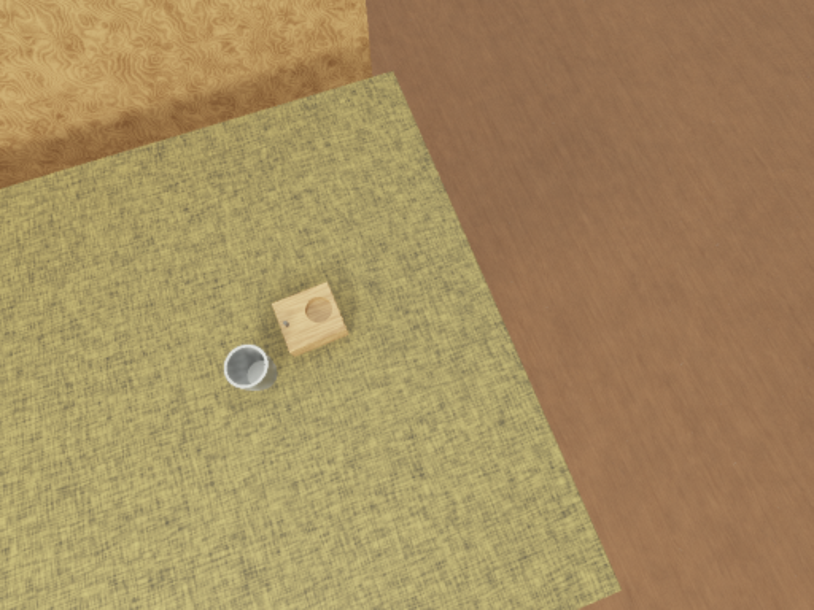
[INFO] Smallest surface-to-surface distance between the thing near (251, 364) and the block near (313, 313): 0.022m
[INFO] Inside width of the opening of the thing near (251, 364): 0.044m
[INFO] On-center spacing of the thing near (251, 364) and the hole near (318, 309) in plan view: 0.106m
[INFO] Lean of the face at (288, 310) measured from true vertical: 90 deg
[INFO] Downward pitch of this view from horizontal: 73 deg
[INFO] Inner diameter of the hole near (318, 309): 0.034m
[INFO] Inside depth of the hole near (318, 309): 0.013m
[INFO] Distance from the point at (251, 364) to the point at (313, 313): 0.100m
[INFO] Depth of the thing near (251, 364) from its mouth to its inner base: 0.060m
